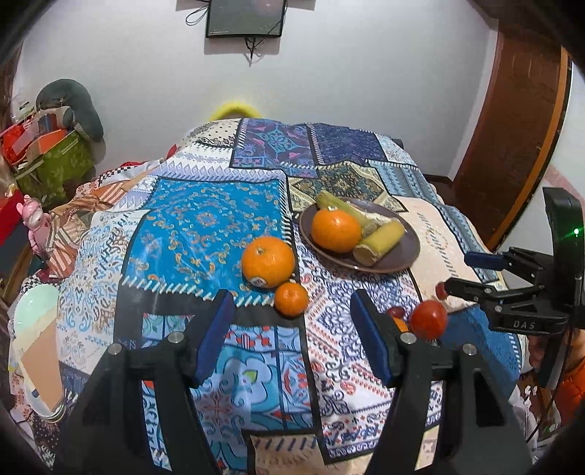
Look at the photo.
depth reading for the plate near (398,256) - 29.7cm.
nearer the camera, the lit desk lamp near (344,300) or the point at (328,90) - Lit desk lamp not found.
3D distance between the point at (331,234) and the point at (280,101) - 120.0cm.
